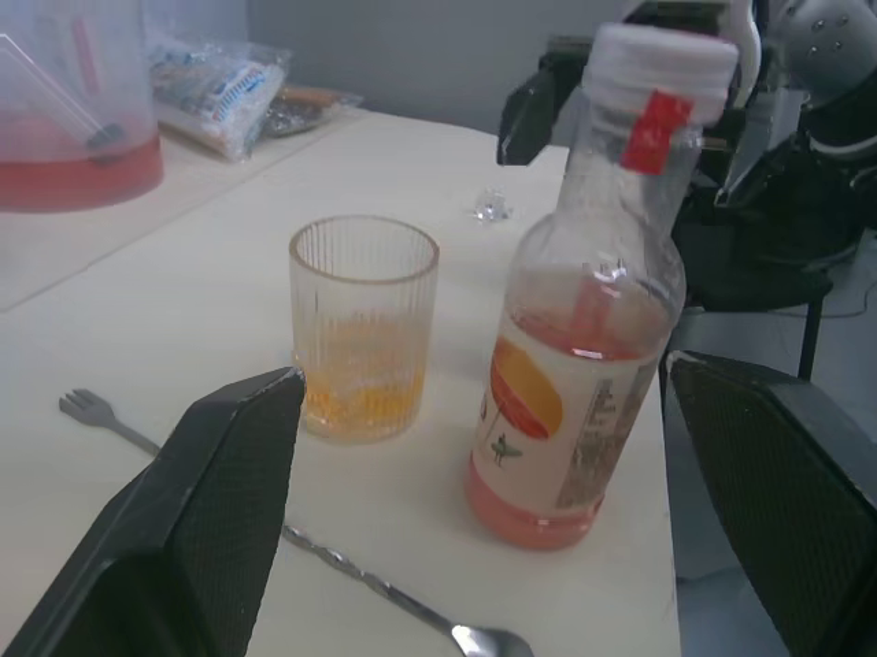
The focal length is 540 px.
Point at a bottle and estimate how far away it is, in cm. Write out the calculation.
Position in the image: (595, 294)
Opposite edges: (511, 269), (681, 306)
Size in pixels = √((681 - 511)² + (306 - 269)²) = 174 px
Actual size ≈ 5.9 cm
Depth = focal length × actual size / size in pixels = 540 × 5.9 / 174 = 18.3 cm
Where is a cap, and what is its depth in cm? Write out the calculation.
Position in the image: (637, 60)
Opposite edges: (589, 61), (729, 85)
Size in pixels = √((729 - 589)² + (85 - 61)²) = 142 px
Actual size ≈ 4.0 cm
Depth = focal length × actual size / size in pixels = 540 × 4.0 / 142 = 15.2 cm
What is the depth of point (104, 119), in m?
0.41
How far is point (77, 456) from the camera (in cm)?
24.3
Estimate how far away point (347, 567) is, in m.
0.22
